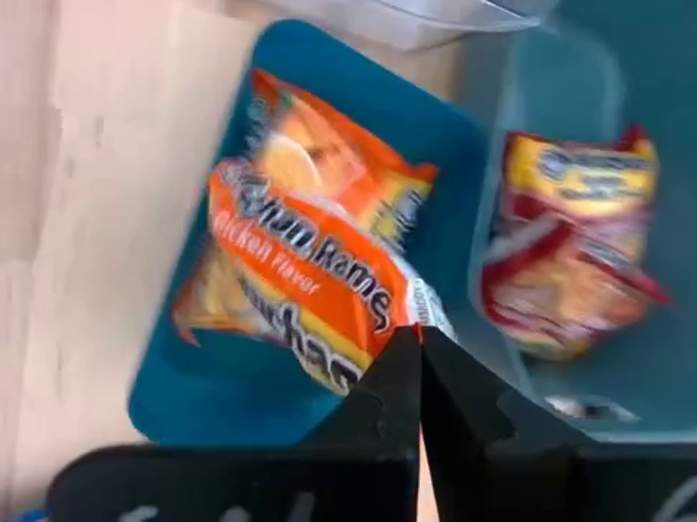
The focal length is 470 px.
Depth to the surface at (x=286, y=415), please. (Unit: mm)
255 millimeters
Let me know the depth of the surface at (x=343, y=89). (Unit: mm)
234 millimeters
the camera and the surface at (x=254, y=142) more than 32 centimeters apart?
No
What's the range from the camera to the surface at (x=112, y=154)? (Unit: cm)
23.6 centimeters
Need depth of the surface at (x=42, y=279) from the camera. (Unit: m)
0.230 meters
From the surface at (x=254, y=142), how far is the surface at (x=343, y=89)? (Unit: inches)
2.0 inches
